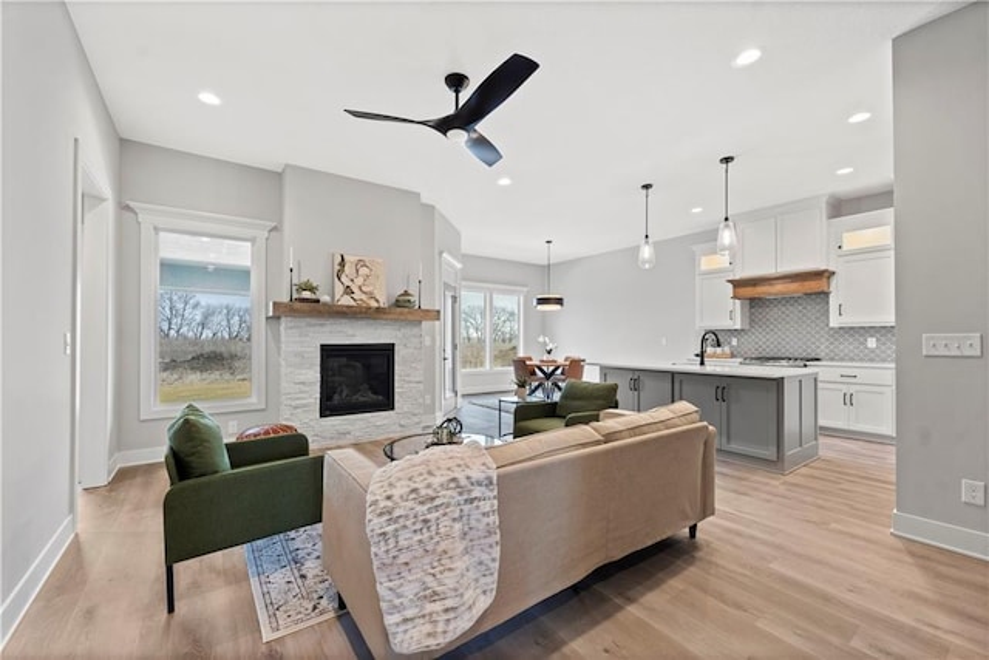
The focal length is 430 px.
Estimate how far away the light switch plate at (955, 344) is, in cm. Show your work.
Edge pixels: (921, 345), (982, 345)
Real size ~ 34.0 cm
Apparent size = 982 - 921 = 61 px
Depth = focal length * real size / apparent size = 430 * 34.0 / 61 = 239.7 cm
